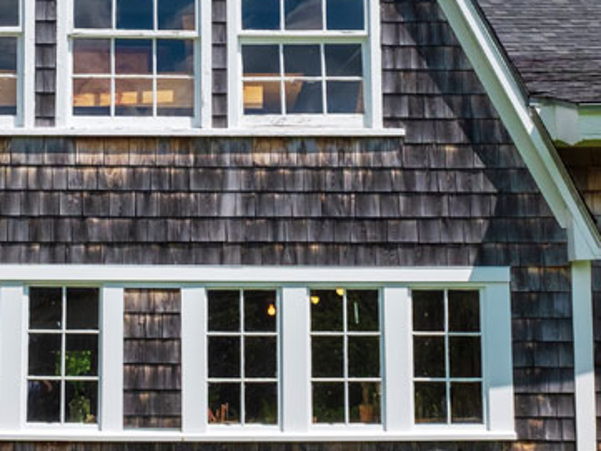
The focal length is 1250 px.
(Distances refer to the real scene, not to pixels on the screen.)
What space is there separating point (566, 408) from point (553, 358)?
35 centimetres

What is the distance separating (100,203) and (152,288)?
690 mm

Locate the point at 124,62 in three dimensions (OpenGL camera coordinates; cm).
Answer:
(-126, 117, -885)

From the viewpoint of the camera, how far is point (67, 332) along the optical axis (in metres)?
8.52

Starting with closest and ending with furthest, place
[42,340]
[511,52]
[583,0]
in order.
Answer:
[42,340]
[511,52]
[583,0]

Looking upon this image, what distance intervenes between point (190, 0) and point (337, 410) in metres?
3.08

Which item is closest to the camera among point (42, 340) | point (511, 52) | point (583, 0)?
point (42, 340)

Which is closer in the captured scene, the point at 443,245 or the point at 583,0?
the point at 443,245

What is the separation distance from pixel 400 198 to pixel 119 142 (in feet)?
6.62

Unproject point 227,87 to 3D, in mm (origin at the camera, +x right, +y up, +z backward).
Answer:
(-520, 983, -8899)

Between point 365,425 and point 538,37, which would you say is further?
point 538,37

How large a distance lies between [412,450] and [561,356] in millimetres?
1239

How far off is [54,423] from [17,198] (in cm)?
157

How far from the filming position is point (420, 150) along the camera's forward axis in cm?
907

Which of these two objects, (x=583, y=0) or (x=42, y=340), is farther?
(x=583, y=0)

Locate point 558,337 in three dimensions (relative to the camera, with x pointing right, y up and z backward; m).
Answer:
(1.76, -0.77, -9.11)

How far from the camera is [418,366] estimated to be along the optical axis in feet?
29.5

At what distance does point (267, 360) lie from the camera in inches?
346

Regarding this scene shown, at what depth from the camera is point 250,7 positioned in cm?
905

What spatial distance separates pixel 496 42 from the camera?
9.07 meters

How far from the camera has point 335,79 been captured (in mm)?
9122

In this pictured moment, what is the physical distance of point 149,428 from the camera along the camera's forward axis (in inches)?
335

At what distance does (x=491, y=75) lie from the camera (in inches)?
360
